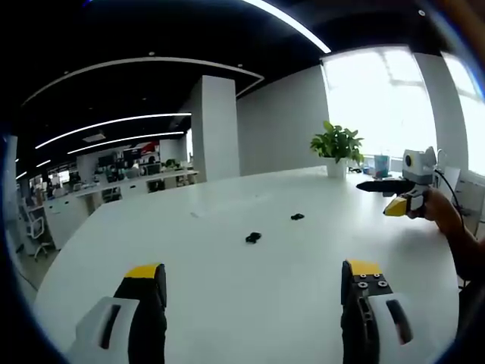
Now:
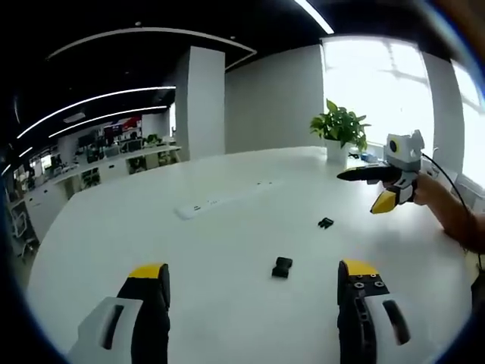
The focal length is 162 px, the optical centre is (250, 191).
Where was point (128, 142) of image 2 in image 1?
[147, 165]
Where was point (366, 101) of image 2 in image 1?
[369, 115]
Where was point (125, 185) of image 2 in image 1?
[150, 199]
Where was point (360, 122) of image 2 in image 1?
[354, 137]
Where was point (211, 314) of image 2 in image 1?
[203, 260]
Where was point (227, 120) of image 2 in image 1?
[241, 145]
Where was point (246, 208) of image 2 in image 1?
[242, 211]
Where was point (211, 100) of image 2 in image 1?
[224, 126]
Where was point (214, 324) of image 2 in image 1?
[203, 264]
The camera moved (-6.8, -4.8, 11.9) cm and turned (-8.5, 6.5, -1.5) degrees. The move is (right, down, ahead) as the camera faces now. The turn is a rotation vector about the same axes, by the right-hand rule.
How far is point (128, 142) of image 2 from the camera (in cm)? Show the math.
Match in image 1: (147, 165)
Lens distortion: too large to triangulate
Depth ≈ 291.5 cm
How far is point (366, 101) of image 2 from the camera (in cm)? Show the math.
Match in image 1: (369, 115)
Lens distortion: too large to triangulate
Depth ≈ 154.2 cm
